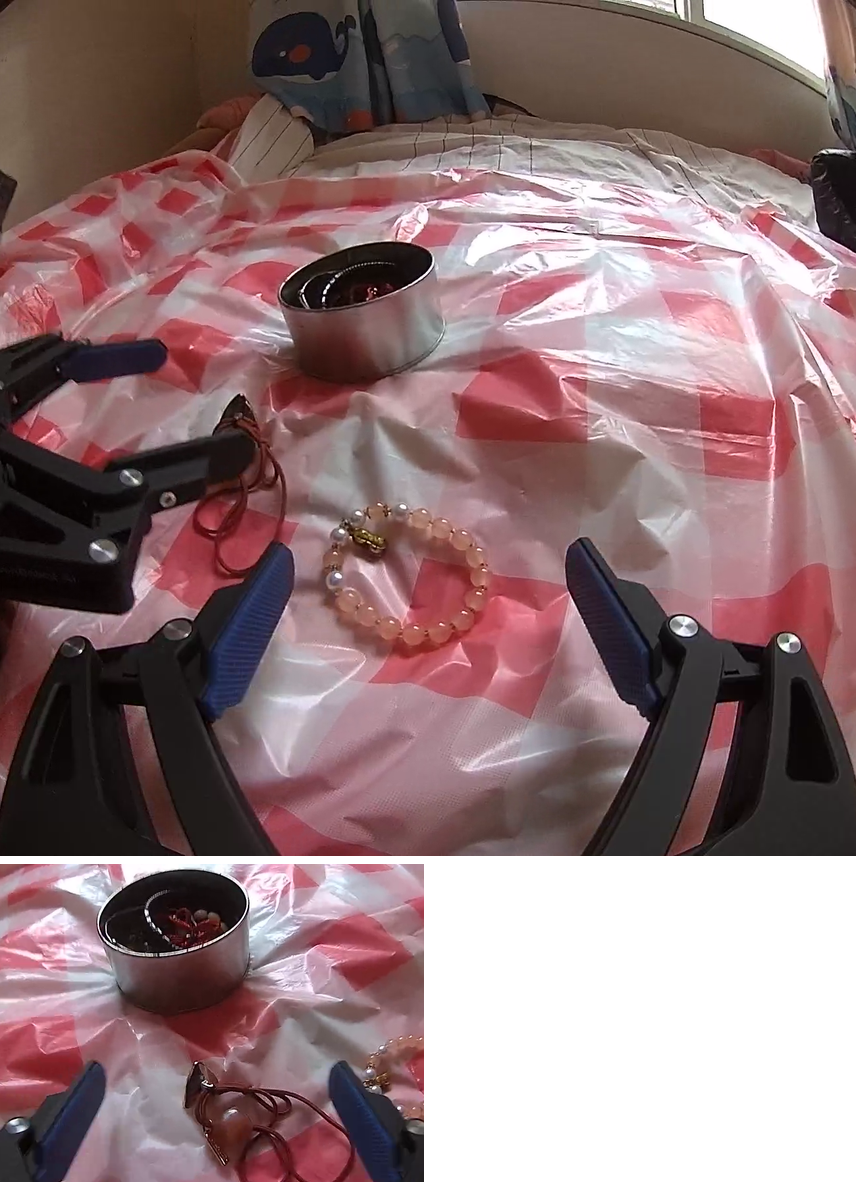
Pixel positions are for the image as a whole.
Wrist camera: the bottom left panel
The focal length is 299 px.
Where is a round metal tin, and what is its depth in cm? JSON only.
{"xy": [177, 953], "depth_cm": 15.1}
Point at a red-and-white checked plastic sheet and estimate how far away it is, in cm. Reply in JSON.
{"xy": [363, 899], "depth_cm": 22.0}
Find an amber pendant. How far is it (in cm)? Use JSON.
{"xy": [231, 1123], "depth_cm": 12.2}
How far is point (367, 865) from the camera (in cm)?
26.7
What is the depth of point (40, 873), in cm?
29.5
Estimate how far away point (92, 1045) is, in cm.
14.0
